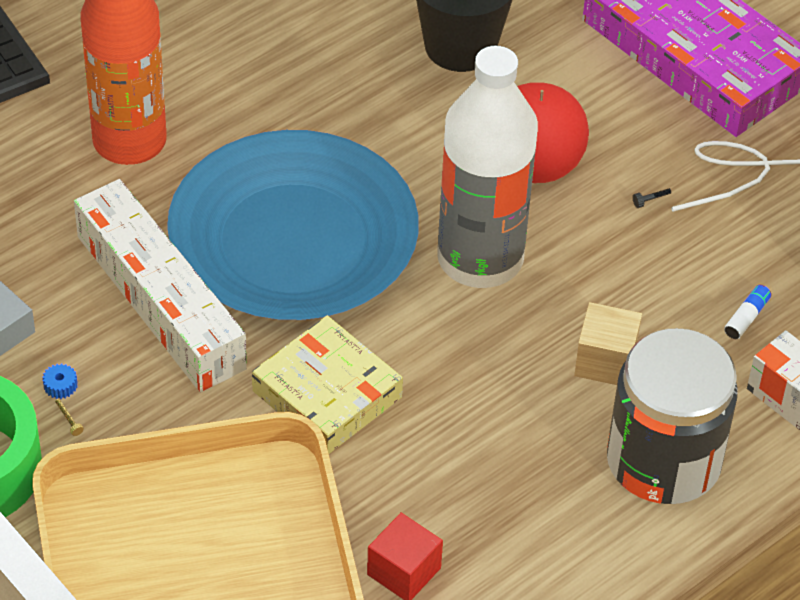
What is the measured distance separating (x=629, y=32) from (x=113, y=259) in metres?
0.485

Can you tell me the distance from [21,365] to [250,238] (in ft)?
0.685

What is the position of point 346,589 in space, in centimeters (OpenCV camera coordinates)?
(-3.8, 20.3, 175.3)

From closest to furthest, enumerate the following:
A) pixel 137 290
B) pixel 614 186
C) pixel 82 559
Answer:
1. pixel 82 559
2. pixel 137 290
3. pixel 614 186

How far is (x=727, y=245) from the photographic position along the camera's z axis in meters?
1.968

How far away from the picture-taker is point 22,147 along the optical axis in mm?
2012

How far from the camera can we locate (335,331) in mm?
1869

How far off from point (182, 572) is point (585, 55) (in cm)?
60.6

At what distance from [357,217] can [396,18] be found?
0.753ft

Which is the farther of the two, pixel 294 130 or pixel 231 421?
pixel 294 130

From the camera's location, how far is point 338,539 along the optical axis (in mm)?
1766

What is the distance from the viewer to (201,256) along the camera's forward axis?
1.928m

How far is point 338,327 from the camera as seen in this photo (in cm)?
187.2

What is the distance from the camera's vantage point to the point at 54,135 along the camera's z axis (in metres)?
2.021

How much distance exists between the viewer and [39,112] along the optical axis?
6.683ft

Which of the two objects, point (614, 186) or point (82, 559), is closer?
point (82, 559)

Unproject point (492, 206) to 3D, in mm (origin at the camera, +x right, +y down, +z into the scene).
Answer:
(69, -70, 1859)
